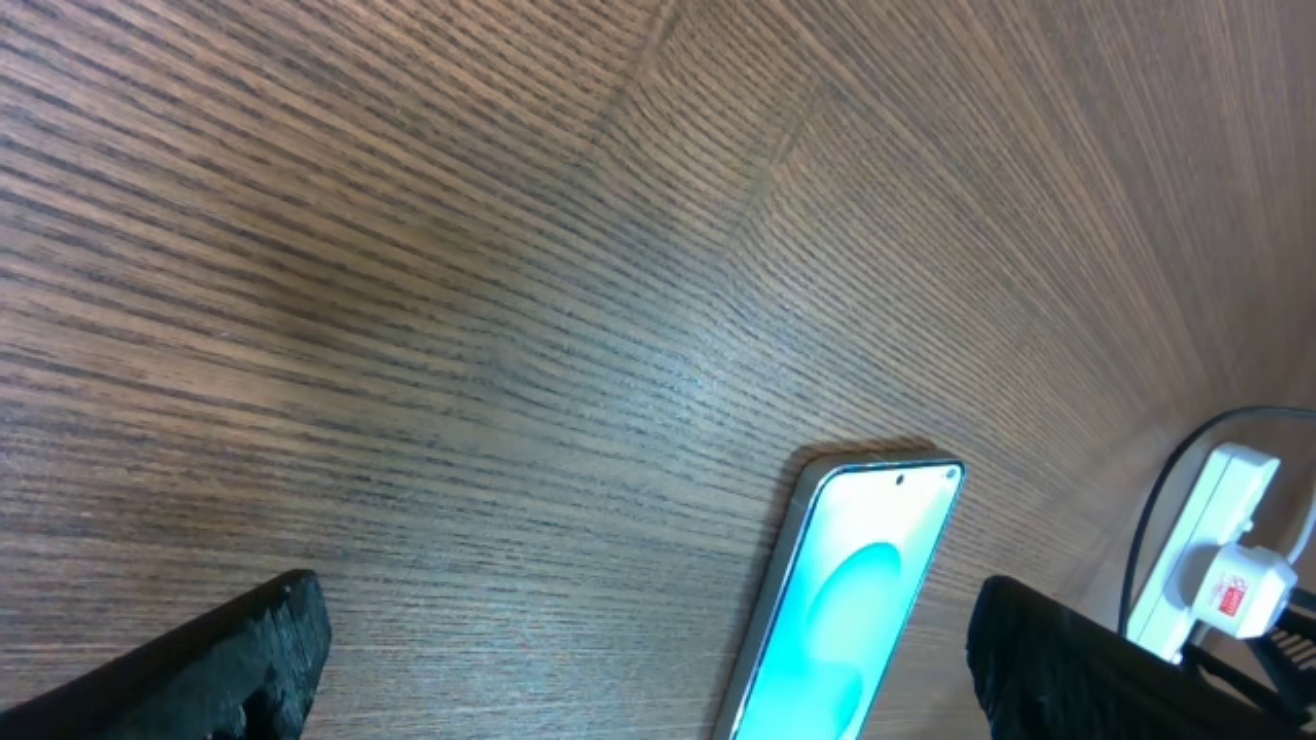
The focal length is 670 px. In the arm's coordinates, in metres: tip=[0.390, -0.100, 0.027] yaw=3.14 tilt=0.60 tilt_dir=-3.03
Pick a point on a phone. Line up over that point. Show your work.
Phone: at (874, 500)
Where the gripper would land: (531, 477)
Offset right in the image: about 0.096 m
Offset up in the image: about -0.036 m
Image right, in the arm's axes = (cos(yaw), sin(yaw)) = (cos(3.14), sin(3.14)) = (-1.000, 0.002)
Image up, in the arm's axes = (-sin(yaw), cos(yaw)) = (-0.002, -1.000)
Move = offset right * image right + offset up * image up = 0.096 * (-1.000, 0.002) + (-0.036) * (-0.002, -1.000) = (-0.096, 0.036) m
New position = tip + move = (0.390, -0.100) + (-0.096, 0.036) = (0.294, -0.064) m
Distance to move = sqrt((-0.096)^2 + 0.036^2) = 0.103 m
Already lined up (within 0.02 m)? 0.103 >= 0.02, so no
